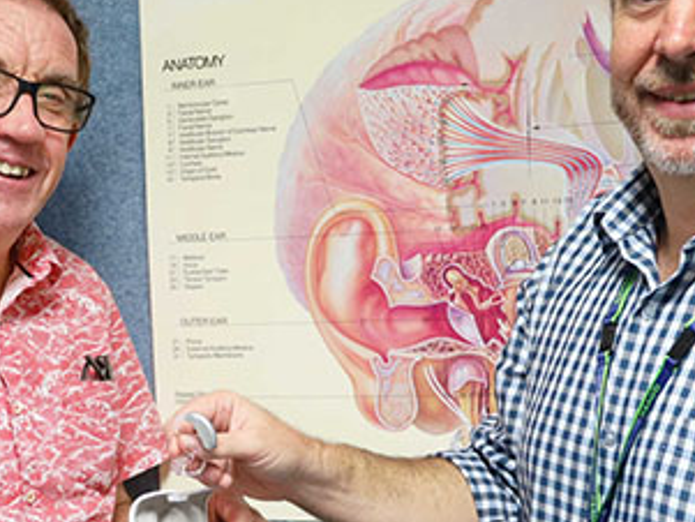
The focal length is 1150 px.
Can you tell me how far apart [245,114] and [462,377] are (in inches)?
16.9

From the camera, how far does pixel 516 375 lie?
1293 mm

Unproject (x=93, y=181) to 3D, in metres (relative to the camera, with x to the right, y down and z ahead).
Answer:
(-0.34, -0.11, 1.52)

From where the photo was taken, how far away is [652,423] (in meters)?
1.05

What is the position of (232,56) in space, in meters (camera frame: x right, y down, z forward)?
(-0.15, -0.26, 1.47)

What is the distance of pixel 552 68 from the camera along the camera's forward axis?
1.39 meters

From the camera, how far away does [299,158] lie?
1459 mm

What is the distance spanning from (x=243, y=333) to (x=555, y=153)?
44cm

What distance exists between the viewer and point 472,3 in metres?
1.40

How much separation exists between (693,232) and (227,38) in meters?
0.65

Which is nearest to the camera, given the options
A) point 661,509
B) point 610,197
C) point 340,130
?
point 661,509

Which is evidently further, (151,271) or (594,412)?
(151,271)

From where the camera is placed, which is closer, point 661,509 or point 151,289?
point 661,509

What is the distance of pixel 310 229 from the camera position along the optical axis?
1.46 m

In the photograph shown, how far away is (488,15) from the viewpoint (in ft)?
4.60

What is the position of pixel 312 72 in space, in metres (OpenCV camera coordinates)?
(-0.05, -0.24, 1.45)

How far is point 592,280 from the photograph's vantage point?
3.96 feet

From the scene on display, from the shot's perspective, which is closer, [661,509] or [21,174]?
[661,509]

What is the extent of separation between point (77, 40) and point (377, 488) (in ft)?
2.06

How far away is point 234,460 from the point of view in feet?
3.98

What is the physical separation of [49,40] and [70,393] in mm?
403

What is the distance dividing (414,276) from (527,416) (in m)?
0.26

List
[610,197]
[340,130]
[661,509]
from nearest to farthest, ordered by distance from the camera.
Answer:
[661,509] → [610,197] → [340,130]
